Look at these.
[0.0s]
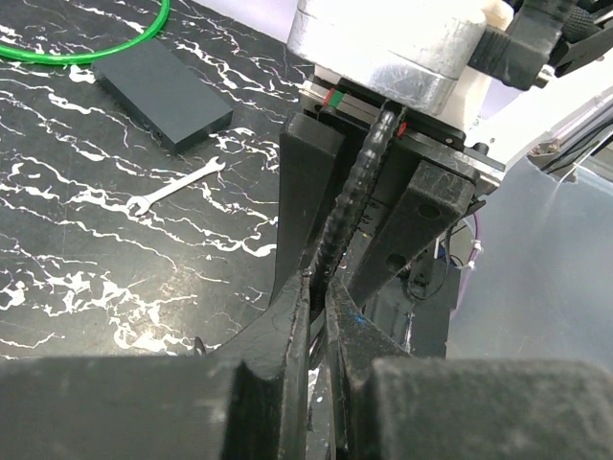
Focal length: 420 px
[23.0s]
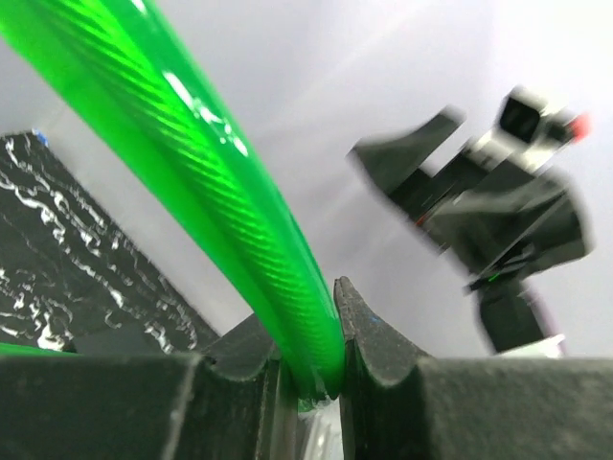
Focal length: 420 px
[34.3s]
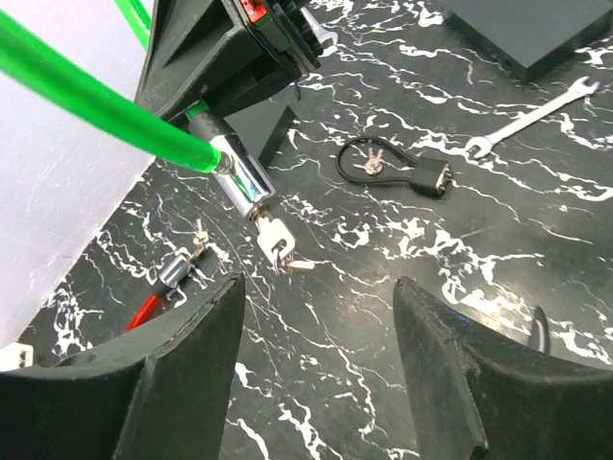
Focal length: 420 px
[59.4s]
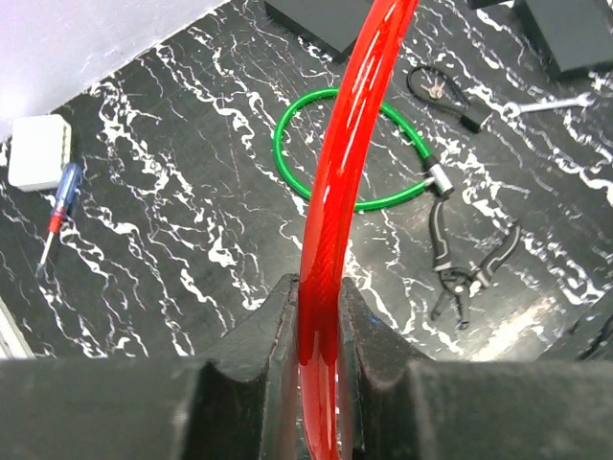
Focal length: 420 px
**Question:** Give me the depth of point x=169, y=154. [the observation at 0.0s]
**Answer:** 540 mm

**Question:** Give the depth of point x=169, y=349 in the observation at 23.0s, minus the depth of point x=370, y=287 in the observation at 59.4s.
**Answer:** 139 mm

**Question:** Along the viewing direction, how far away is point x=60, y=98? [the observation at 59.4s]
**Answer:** 638 mm

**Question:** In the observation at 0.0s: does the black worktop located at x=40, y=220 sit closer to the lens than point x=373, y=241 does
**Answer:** no

